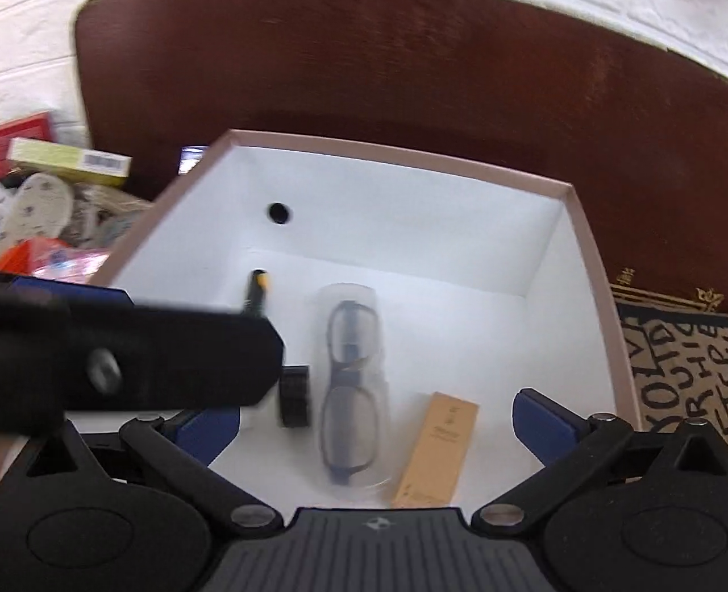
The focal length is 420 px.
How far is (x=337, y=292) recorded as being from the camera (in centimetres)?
35.3

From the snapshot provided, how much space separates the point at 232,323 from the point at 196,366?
0.43 inches

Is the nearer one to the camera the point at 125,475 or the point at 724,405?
the point at 125,475

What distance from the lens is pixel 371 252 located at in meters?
0.360

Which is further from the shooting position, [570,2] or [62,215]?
[62,215]

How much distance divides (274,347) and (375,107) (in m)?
0.267

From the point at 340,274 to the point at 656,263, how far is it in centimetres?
30.3

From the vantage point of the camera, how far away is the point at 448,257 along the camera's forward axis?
346 mm

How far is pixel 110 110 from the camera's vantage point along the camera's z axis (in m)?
0.324

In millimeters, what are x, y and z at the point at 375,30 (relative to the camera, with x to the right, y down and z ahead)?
(7, -187, 258)

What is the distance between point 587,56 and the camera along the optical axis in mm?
238

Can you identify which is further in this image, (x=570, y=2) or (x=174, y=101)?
(x=174, y=101)

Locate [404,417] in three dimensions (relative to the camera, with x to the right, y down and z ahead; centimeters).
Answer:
(2.7, 8.1, 27.8)

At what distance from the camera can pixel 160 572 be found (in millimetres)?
41

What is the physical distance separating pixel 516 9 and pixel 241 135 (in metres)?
0.221

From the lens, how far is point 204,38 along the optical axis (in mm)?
274

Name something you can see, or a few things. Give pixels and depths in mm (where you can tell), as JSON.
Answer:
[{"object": "white cardboard box", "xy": [413, 187], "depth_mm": 306}, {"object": "clear-cased glasses", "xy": [351, 382]}]

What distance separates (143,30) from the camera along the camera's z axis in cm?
27.0
